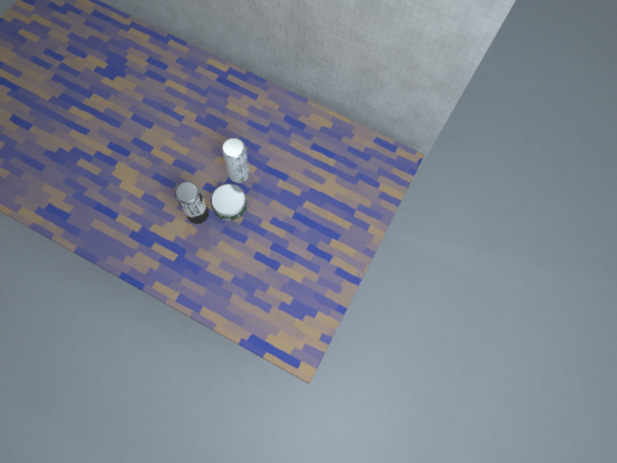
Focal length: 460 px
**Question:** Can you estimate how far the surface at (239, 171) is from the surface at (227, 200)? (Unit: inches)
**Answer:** around 3 inches

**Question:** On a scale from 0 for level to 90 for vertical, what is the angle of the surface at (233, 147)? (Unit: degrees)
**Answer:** around 0 deg

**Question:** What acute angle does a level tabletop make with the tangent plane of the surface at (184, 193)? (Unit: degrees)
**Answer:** around 1 deg

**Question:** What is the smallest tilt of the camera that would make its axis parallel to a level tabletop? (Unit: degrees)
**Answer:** around 70 deg

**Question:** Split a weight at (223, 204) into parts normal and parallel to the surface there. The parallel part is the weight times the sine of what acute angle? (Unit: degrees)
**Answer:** around 0 deg

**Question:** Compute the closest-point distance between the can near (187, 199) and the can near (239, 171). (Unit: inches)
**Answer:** around 4 inches

